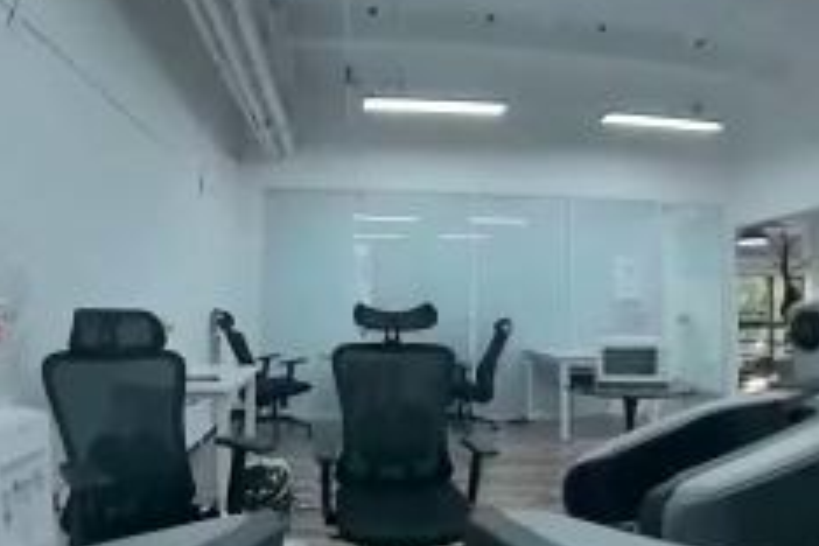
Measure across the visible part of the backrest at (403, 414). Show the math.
Physical span: about 44.4 cm
Endpoints: (341, 414), (446, 414)
Span in pixels = 446 - 341 = 105 px
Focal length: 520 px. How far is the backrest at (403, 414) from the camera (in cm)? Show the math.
Depth = focal length * physical span / span in pixels = 520 * 44.4 / 105 = 219.9 cm
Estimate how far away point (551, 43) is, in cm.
461.6
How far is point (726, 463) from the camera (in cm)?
13.3
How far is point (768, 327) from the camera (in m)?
5.045
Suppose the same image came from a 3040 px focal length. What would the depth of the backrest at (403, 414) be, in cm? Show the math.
Depth = focal length * physical span / span in pixels = 3040 * 44.4 / 105 = 1285.5 cm
